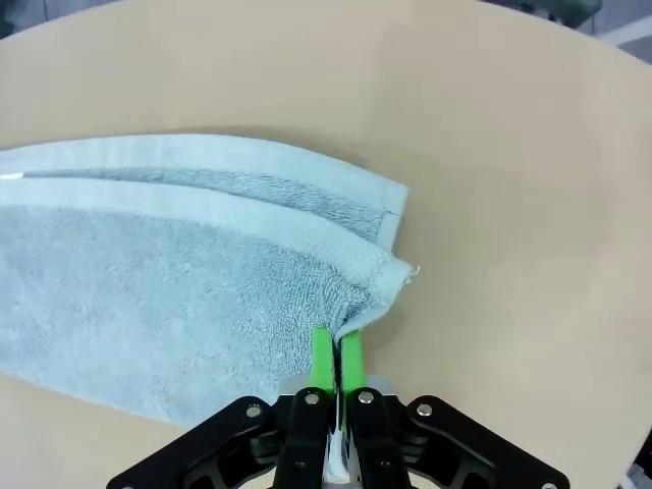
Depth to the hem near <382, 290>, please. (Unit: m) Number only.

0.157

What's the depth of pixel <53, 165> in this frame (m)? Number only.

0.180

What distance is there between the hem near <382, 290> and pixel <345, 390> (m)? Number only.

0.055

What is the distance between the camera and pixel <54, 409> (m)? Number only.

0.243

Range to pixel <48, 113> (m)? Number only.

0.185

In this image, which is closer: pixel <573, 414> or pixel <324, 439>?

pixel <324, 439>

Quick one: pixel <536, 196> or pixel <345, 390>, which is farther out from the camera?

pixel <536, 196>

